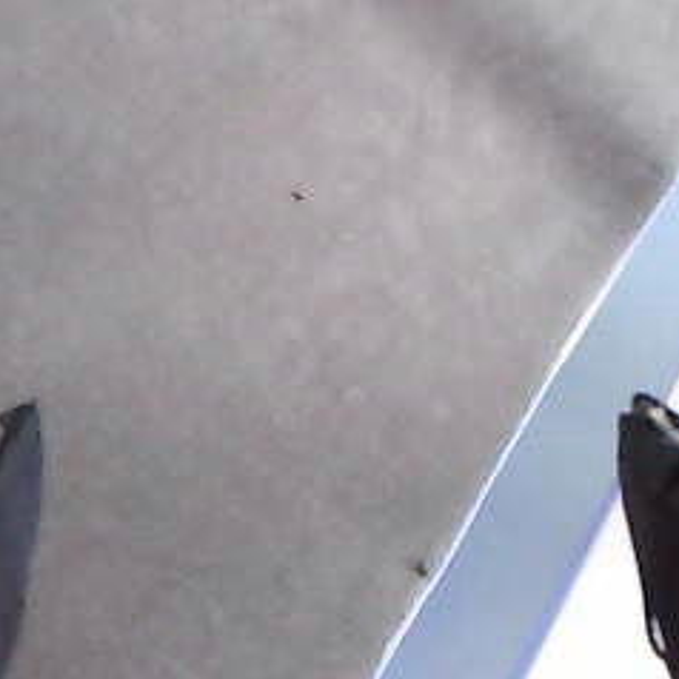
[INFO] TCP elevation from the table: 302 millimeters
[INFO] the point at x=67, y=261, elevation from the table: 0 millimeters
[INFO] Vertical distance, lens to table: 418 millimeters
